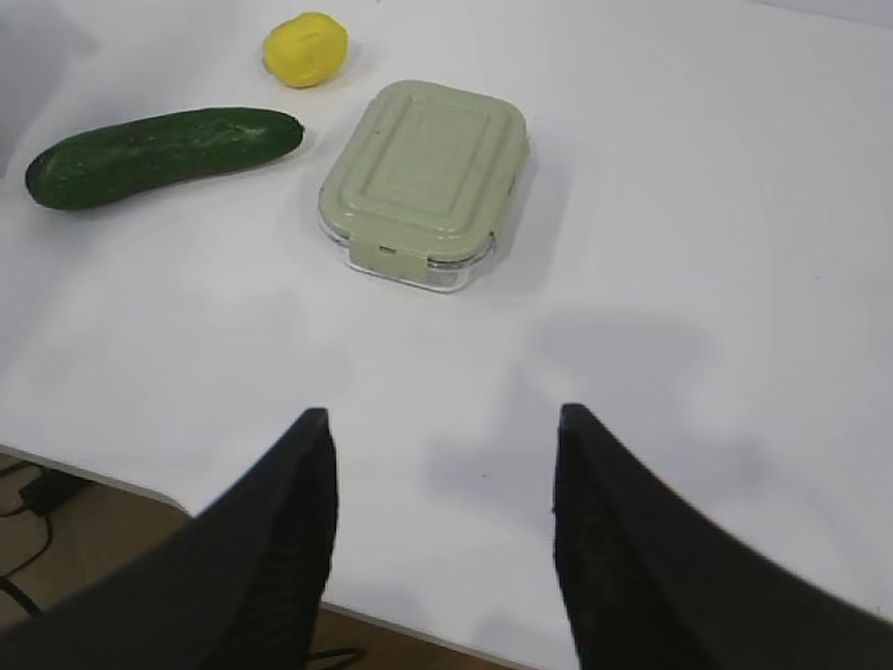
Query: Is the cucumber @ x=161, y=154 small enough across to fit a 58 mm opening? Write 1 for yes and 0 for no.
Result: 1
